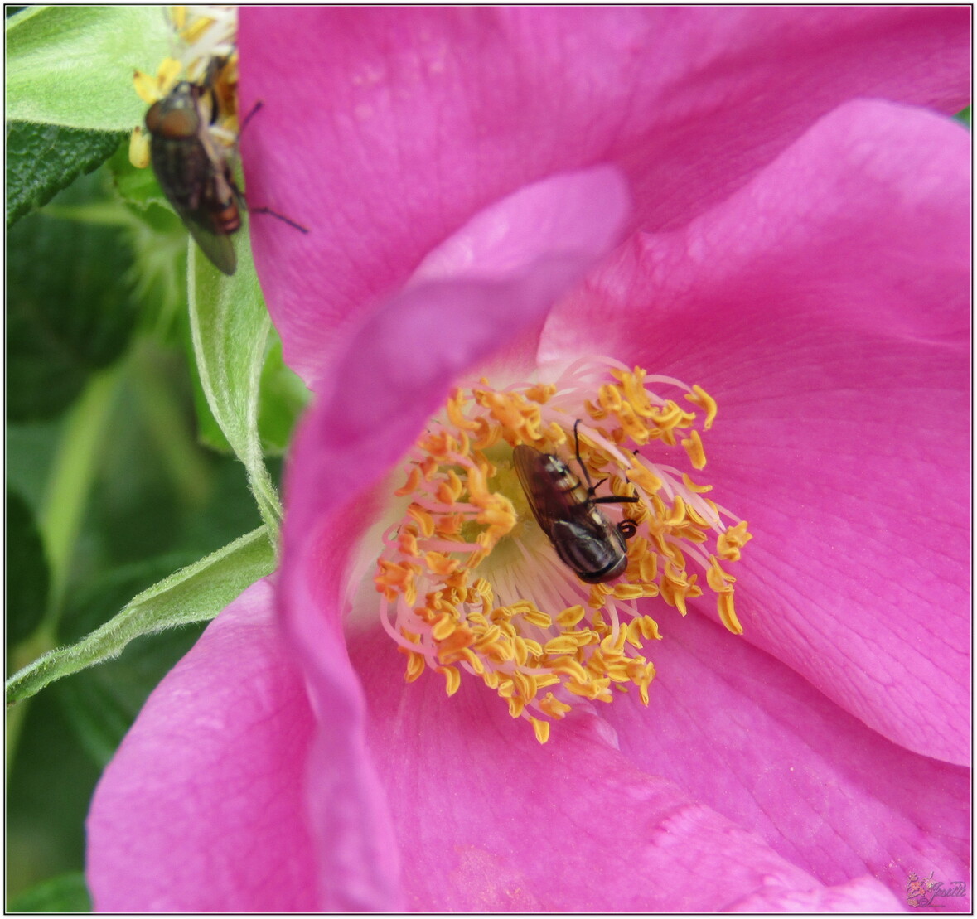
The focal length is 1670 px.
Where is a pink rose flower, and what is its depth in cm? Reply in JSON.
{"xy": [689, 295], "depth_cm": 9.3}
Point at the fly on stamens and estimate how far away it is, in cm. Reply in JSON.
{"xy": [574, 515], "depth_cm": 9.9}
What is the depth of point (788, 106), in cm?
9.0
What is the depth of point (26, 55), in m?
0.09
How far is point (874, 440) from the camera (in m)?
0.10
